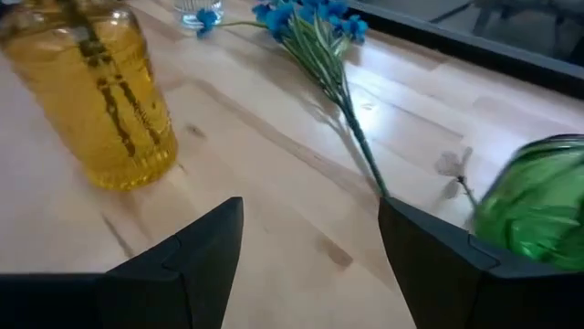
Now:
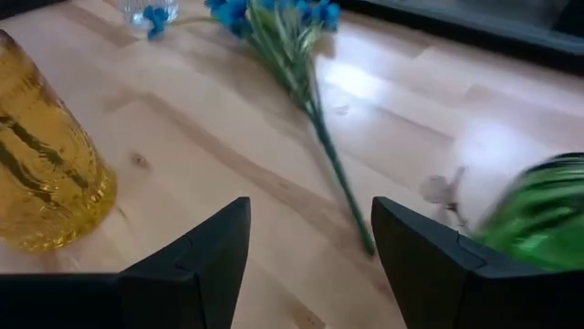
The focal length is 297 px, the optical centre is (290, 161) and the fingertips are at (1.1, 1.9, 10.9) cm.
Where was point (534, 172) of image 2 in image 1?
[526, 150]
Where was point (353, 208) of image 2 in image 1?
[378, 179]
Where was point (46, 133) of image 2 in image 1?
[142, 95]
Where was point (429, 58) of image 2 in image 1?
[443, 71]
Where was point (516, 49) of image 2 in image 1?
[519, 71]
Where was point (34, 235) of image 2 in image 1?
[115, 175]
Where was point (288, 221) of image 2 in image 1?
[321, 183]
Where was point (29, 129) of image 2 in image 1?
[132, 88]
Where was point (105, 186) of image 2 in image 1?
[172, 146]
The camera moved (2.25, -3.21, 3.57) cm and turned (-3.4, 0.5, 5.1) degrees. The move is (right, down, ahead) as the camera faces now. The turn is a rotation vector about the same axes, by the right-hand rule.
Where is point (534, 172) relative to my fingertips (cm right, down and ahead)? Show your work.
Same point in image 1: (526, 150)
Lens distortion: small
Without the rotation = (526, 150) rotated by (3.4, -0.5, -5.1) degrees = (521, 112)
Parallax in y = 112 - 172 = -60 px
Pixels from centre = 112 - 161 = -49 px
Depth = (focal length × move down - pixels from centre × move ahead) / parallax = (297 × (-3.21) - (-49) × 3.57) / (-60) = (-953.37 - (-174.93)) / (-60) = -778.44 / (-60) = 13.0 cm
Right of the camera = (x - centre x) × depth / focal length = (534 - 290) × 13.0 / 297 = 10.7 cm
Down from the camera = (y - centre y) × depth / focal length = (172 - 161) × 13.0 / 297 = 0.5 cm
From the fingertips = (right, down, depth) - fingertips = (10.7, 0.5, 13.0) - (1.1, 1.9, 10.9) = (9.6, -1.4, 2.1) cm
If I closed now, would that point be between the fingertips? no
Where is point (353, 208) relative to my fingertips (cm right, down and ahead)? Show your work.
Same point in image 1: (378, 179)
Lens distortion: small
Without the rotation = (378, 179) rotated by (3.4, -0.5, -5.1) degrees = (376, 154)
Parallax in y = 154 - 208 = -54 px
Pixels from centre = 154 - 161 = -7 px
Depth = (focal length × move down - pixels from centre × move ahead) / parallax = (297 × (-3.21) - (-7) × 3.57) / (-54) = (-953.37 - (-24.99)) / (-54) = -928.38 / (-54) = 17.2 cm
Right of the camera = (x - centre x) × depth / focal length = (353 - 290) × 17.2 / 297 = 3.6 cm
Down from the camera = (y - centre y) × depth / focal length = (208 - 161) × 17.2 / 297 = 2.7 cm
From the fingertips = (right, down, depth) - fingertips = (3.6, 2.7, 17.2) - (1.1, 1.9, 10.9) = (2.5, 0.8, 6.3) cm
If I closed now, would that point be between the fingertips? no
